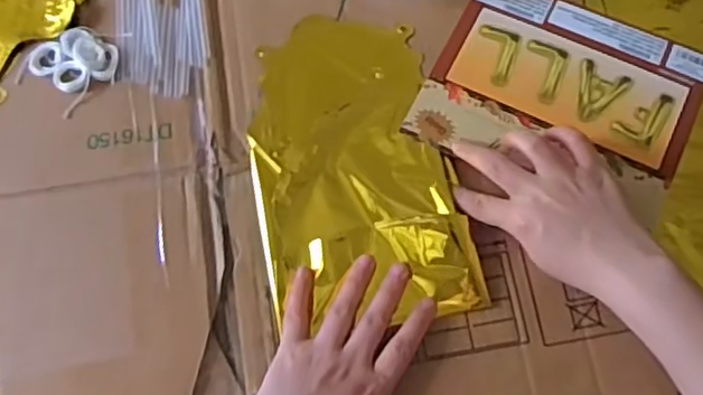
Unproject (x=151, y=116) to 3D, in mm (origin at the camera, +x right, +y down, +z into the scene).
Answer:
(-155, -63, 564)

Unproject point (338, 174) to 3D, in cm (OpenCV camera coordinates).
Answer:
(-0.9, -1.8, 53.1)

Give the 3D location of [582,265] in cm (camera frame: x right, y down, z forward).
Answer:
(14.7, 4.3, 45.2)

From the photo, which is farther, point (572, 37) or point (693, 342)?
point (572, 37)

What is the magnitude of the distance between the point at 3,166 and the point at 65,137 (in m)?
0.051

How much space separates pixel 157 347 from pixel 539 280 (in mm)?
271

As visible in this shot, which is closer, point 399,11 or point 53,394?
point 53,394

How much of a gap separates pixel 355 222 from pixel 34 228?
238mm

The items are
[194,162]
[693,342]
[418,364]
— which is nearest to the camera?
[693,342]

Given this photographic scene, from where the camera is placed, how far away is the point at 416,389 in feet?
1.604

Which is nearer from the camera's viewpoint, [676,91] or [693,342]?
[693,342]

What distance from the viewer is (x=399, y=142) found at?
20.97 inches

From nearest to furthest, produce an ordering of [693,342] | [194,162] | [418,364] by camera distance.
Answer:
[693,342] → [418,364] → [194,162]

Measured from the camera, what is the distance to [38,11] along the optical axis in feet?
1.951

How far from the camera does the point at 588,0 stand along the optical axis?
56.6cm

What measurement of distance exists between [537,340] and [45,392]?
338mm

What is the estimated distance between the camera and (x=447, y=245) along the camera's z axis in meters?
0.509

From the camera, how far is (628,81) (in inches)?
21.15

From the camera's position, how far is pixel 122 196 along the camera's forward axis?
546 millimetres

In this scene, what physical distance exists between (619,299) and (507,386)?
0.100 m

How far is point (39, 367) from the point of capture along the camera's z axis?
1.668ft

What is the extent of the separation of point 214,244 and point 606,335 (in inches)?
11.16

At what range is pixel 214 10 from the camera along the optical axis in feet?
1.924
